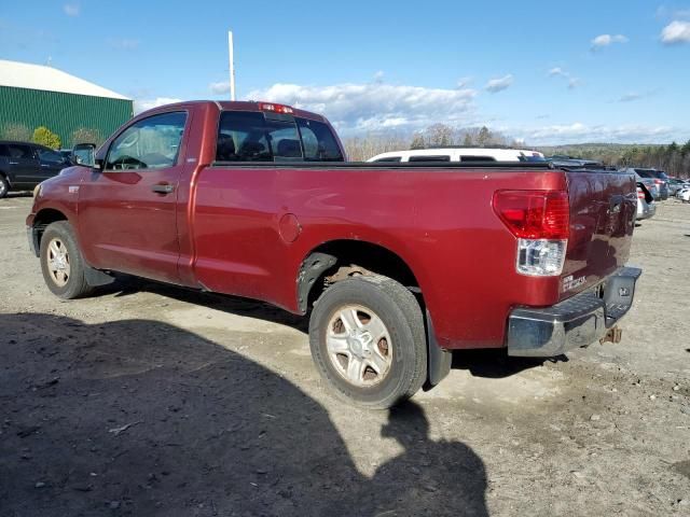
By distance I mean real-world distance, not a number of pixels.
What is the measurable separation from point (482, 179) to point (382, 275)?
3.54ft

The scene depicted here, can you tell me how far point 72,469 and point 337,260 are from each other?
6.48 feet

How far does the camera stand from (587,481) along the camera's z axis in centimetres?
276

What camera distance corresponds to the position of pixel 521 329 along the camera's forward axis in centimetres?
289

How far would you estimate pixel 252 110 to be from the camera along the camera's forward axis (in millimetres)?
4871

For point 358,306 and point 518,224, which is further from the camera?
point 358,306

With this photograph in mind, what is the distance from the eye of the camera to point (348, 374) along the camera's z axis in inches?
143

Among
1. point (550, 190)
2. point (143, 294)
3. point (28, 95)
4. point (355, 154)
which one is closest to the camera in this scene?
point (550, 190)

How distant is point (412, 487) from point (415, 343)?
0.86 meters

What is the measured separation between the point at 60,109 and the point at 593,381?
5518 centimetres

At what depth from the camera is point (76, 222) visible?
18.2 ft

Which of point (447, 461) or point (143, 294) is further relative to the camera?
point (143, 294)

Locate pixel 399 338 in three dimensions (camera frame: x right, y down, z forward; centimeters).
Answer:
(33, 48, 330)

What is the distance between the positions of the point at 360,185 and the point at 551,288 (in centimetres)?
124

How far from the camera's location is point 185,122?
4598mm

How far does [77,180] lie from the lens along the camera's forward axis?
18.1 feet

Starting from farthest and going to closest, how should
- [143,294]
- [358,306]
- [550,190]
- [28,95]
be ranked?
[28,95] → [143,294] → [358,306] → [550,190]

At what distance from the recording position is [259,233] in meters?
3.91

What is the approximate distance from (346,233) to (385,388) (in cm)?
99

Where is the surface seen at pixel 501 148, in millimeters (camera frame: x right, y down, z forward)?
(2818, -1985, 9930)

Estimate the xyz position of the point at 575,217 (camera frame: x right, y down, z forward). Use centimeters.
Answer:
(120, -22, 289)

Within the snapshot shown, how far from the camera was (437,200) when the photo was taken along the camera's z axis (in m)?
3.03

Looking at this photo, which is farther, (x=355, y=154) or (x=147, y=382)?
(x=355, y=154)
